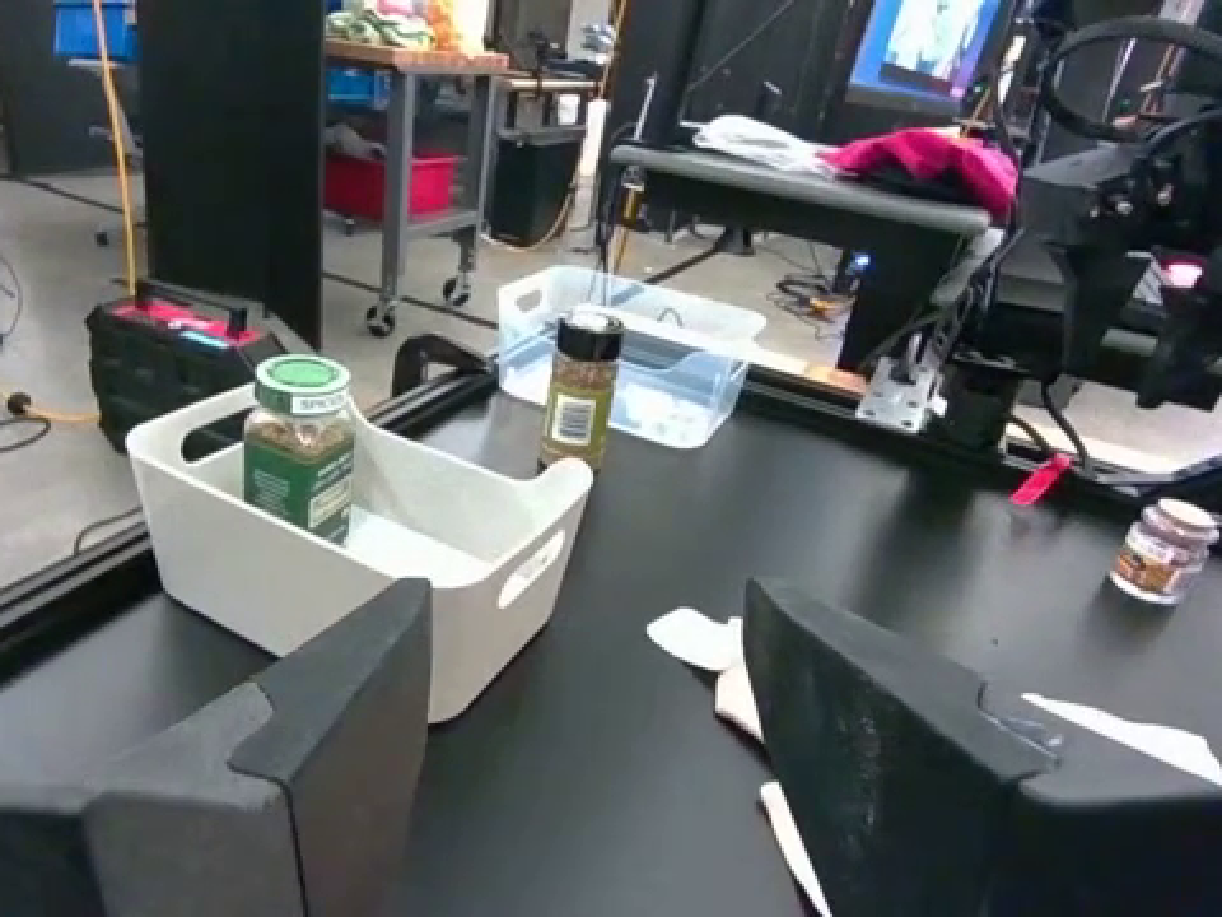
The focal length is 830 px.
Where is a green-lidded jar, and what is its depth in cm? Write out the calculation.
Location: (301, 439)
Opposite edges: (242, 442), (353, 452)
Span in pixels = sqrt((353 - 242)^2 + (452 - 442)^2) = 111 px
Real span: about 5.4 cm
Depth = focal length * real span / span in pixels = 830 * 5.4 / 111 = 40.4 cm
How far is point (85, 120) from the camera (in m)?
4.198
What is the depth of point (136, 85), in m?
3.337
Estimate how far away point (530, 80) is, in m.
4.304
